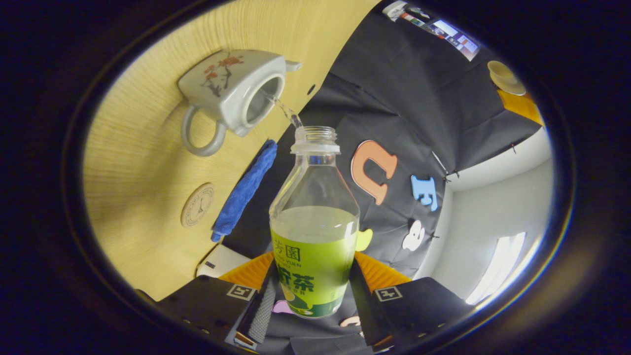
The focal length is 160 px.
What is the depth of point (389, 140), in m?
0.906
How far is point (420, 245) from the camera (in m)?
0.944
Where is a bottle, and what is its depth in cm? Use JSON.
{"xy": [314, 208], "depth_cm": 9.7}
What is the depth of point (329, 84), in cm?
78.4
